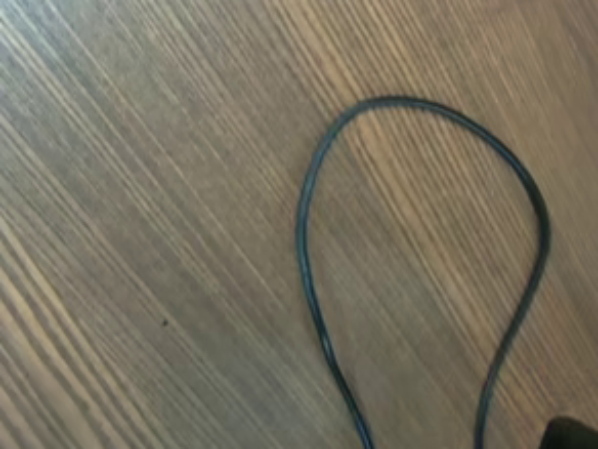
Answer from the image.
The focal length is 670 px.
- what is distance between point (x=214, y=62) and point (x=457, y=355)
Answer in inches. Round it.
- 6 inches
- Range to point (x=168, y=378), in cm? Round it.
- 25 centimetres
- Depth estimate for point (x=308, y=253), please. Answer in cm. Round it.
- 26 centimetres
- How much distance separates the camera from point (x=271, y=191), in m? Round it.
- 0.25 metres
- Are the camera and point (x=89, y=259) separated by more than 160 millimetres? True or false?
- true
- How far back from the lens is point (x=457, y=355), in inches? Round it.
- 11 inches
